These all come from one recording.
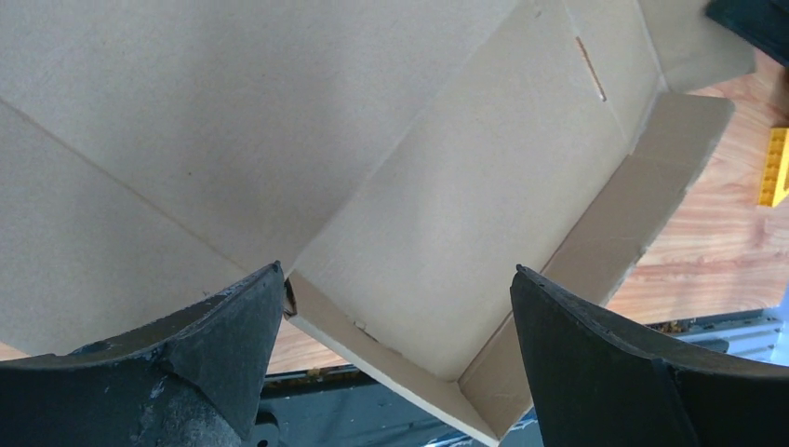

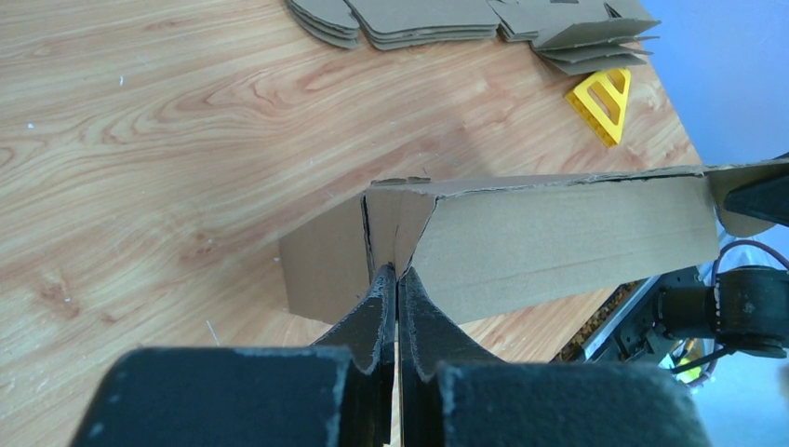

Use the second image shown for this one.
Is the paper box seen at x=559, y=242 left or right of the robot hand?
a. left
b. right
b
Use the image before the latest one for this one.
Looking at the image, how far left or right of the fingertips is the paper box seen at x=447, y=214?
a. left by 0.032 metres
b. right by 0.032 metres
b
